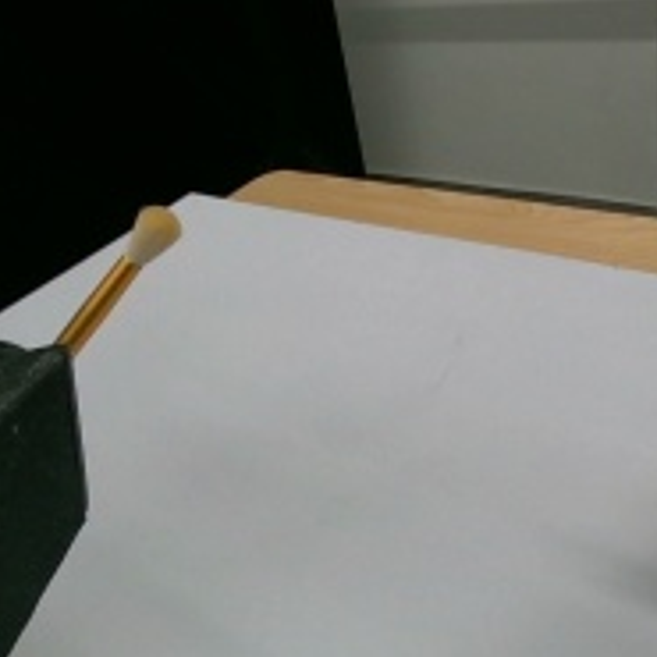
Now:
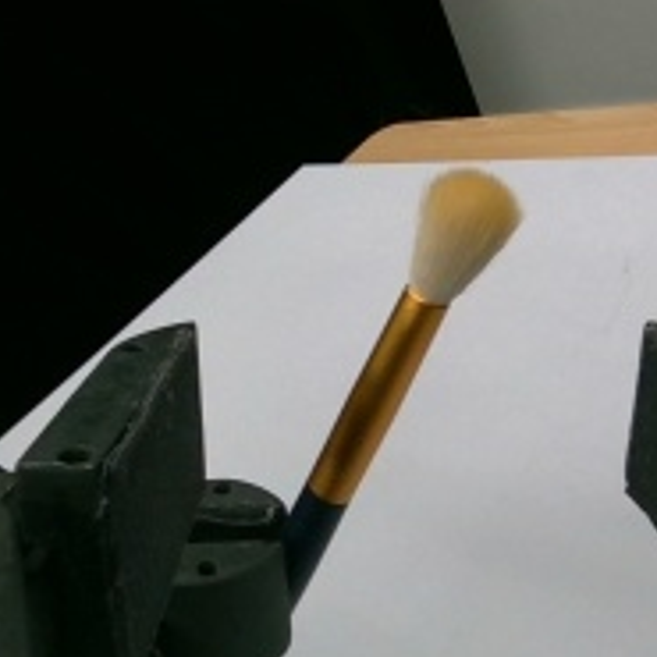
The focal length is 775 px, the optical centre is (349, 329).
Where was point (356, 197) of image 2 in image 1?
[237, 232]
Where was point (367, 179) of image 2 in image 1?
[248, 218]
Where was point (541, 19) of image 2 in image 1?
[433, 94]
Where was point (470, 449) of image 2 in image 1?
[301, 477]
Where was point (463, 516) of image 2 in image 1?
[285, 535]
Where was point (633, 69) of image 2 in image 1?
[507, 156]
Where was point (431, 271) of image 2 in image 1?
moved
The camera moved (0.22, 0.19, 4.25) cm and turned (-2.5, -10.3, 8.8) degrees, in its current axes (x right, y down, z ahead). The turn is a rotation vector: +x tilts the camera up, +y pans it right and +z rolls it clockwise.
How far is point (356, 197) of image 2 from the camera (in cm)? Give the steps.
In image 1: (237, 232)
Lens distortion: small
With the camera's turn undone = (237, 232) rotated by (2.5, 10.3, -8.8) degrees = (360, 206)
Parallax in y = 206 - 197 = 9 px, too small to triangulate
Estimated depth: about 57.6 cm
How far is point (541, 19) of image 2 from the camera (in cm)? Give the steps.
In image 1: (433, 94)
Lens distortion: small
With the camera's turn undone = (433, 94) rotated by (2.5, 10.3, -8.8) degrees = (538, 27)
Parallax in y = 27 - 19 = 8 px, too small to triangulate
Estimated depth: about 162.0 cm
